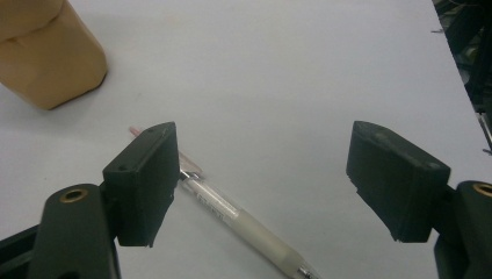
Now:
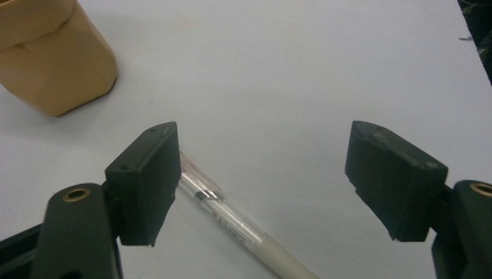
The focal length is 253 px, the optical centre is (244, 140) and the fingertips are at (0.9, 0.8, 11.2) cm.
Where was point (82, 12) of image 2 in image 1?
[71, 10]
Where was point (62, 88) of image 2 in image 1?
[53, 82]
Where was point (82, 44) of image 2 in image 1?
[72, 40]
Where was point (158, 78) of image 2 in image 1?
[146, 74]
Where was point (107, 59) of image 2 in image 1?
[97, 56]
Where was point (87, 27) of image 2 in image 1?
[77, 24]
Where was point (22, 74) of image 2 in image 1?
[14, 68]
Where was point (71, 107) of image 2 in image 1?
[62, 101]
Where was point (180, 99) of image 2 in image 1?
[168, 94]
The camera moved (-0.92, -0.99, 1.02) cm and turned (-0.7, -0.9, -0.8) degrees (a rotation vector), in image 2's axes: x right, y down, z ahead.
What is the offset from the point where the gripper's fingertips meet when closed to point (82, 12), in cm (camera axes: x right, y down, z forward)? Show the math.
Match in image 1: (71, 10)
Lens distortion: small
Without the rotation = (71, 10) rotated by (0.7, 0.9, 0.8) degrees = (78, 5)
Shift in y = 5 - 12 = -7 px, too small to triangulate
Depth by eye ~ 15.5 cm
Right of the camera ~ -10.1 cm
Down from the camera ~ -7.9 cm
From the fingertips = (right, down, depth) - fingertips = (-10.1, -7.9, 15.5) - (0.9, 0.8, 11.2) = (-11.0, -8.7, 4.3) cm
Between the fingers? no
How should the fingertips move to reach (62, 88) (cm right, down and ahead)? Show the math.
Match in image 1: (53, 82)
Lens distortion: small
Without the rotation = (53, 82) rotated by (0.7, 0.9, 0.8) degrees = (59, 77)
Shift in y = 77 - 88 = -11 px
Pixels from centre = 77 - 140 = -63 px
Depth = (focal length * move down - pixels from centre * move ahead) / shift = (253 * (-0.99) - (-63) * 1.02) / (-11) = (-250.47 - (-64.26)) / (-11) = -186.21 / (-11) = 16.9 cm
Right of the camera ~ -12.4 cm
Down from the camera ~ -3.5 cm
From the fingertips = (right, down, depth) - fingertips = (-12.4, -3.5, 16.9) - (0.9, 0.8, 11.2) = (-13.3, -4.3, 5.7) cm
Between the fingers? no
